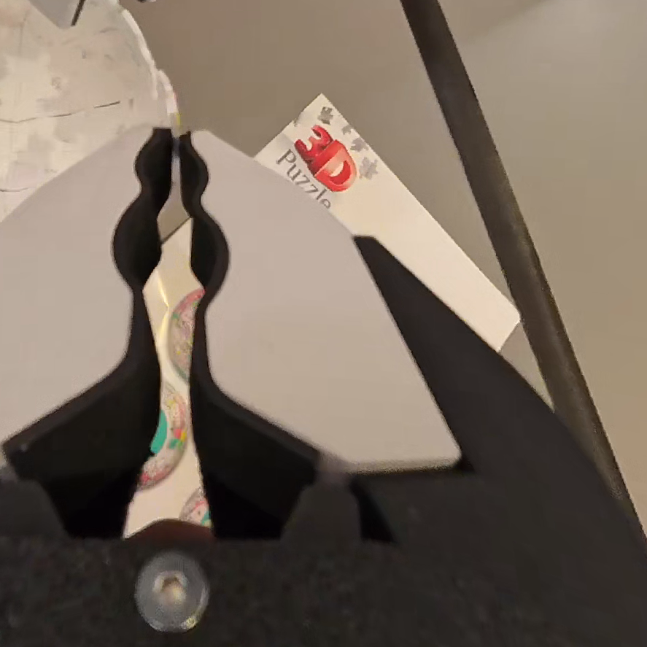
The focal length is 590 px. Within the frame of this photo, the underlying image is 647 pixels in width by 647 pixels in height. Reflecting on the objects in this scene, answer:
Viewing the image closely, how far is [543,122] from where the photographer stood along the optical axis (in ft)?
1.11

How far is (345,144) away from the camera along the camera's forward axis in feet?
0.93

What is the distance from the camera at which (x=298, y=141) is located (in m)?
0.27

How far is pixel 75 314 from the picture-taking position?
2.99 inches

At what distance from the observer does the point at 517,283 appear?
1.085 ft

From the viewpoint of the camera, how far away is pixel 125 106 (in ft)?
0.57

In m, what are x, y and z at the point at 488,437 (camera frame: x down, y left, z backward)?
(0.011, -0.017, -0.077)

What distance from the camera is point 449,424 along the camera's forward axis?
0.08m

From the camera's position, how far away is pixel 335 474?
70 millimetres

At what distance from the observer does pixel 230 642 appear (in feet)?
0.17

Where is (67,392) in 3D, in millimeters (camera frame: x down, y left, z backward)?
(8, 30, -68)
